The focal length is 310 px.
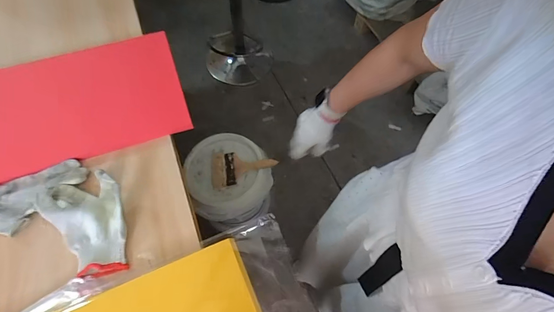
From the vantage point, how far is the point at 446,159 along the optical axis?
0.900ft

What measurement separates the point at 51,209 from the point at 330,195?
1.04 metres

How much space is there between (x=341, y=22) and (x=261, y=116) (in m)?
0.83

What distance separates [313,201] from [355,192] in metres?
0.75

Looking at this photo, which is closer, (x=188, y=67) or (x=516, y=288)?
(x=516, y=288)

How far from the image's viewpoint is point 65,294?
0.46 metres

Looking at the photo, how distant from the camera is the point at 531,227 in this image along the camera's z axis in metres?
0.22

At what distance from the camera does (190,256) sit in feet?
1.59

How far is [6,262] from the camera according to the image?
48.8 cm

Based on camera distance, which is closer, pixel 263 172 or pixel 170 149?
pixel 170 149

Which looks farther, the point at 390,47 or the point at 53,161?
the point at 53,161

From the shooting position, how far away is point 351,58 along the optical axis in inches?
66.80

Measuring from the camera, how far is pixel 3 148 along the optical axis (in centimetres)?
55.0

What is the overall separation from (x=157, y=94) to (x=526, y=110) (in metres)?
0.57

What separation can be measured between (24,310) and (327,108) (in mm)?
580

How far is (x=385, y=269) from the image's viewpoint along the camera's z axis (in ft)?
1.47

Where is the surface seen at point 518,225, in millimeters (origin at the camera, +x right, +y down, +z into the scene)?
(177, 51, 226)

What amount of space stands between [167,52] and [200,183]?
40.6 centimetres

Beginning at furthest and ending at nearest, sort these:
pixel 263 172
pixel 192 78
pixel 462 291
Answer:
1. pixel 192 78
2. pixel 263 172
3. pixel 462 291

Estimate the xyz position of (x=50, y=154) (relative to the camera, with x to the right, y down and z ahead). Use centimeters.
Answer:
(-41.7, -0.3, 57.0)

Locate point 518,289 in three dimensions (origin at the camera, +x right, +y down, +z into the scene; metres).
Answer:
(0.178, 0.099, 0.228)

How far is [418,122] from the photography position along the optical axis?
4.963 feet

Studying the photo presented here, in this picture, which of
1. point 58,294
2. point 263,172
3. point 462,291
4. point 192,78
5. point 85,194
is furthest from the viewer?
point 192,78
